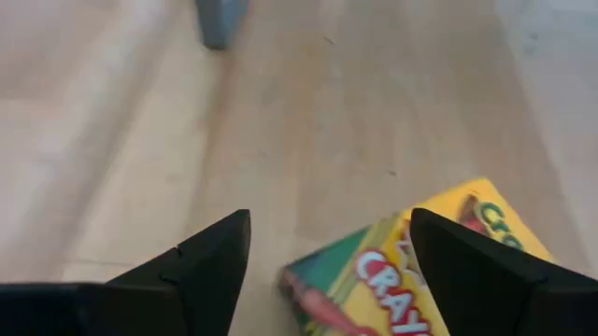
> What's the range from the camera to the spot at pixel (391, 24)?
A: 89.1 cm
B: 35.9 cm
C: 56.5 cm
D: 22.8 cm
D: 22.8 cm
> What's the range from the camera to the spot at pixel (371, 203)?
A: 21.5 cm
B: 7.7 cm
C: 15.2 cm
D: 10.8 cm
C: 15.2 cm
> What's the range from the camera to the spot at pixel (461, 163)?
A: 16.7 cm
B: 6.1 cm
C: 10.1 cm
A: 16.7 cm
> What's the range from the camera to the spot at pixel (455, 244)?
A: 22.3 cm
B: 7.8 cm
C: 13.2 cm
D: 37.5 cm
B: 7.8 cm
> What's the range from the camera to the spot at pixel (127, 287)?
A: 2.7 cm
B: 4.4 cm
B: 4.4 cm
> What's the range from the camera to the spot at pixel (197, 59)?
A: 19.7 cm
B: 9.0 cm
A: 19.7 cm
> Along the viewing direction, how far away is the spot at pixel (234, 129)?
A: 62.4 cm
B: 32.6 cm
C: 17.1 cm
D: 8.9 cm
C: 17.1 cm
